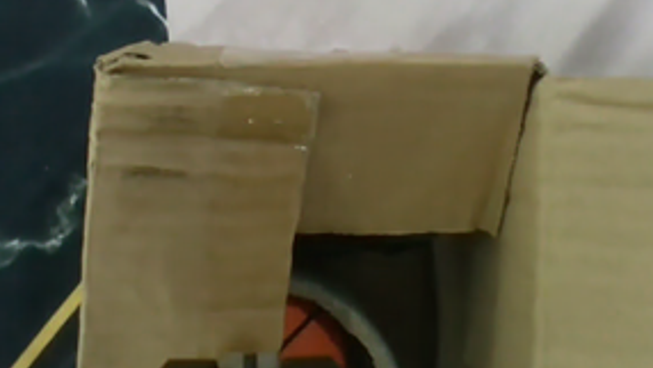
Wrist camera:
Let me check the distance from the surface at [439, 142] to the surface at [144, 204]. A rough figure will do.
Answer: Around 3 inches
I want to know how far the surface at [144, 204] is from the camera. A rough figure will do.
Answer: Around 9 inches
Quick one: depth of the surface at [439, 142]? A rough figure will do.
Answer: Around 9 inches
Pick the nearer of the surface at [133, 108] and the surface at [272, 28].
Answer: The surface at [133, 108]
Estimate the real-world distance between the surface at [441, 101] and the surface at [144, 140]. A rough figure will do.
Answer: Around 3 inches
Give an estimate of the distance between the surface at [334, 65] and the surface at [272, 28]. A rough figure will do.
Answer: Around 6 inches
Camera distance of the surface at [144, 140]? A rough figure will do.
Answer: Around 9 inches
